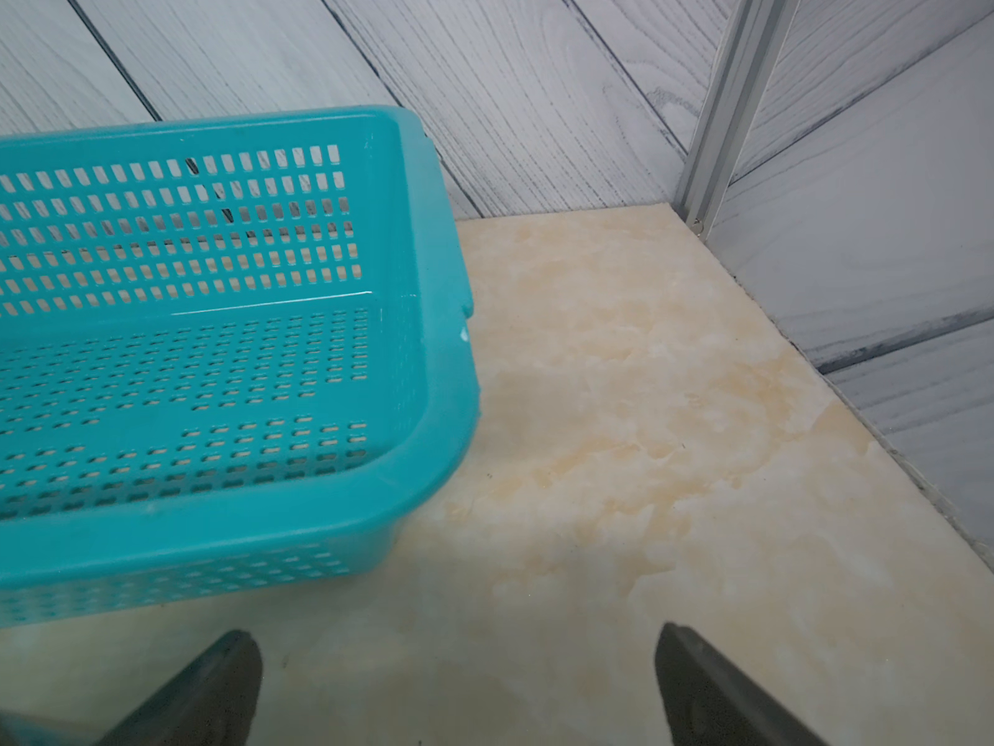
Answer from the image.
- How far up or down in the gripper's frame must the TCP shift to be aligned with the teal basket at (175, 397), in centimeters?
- down 2.0 cm
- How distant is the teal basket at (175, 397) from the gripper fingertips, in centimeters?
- roughly 22.6 cm
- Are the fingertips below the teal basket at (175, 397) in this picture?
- yes
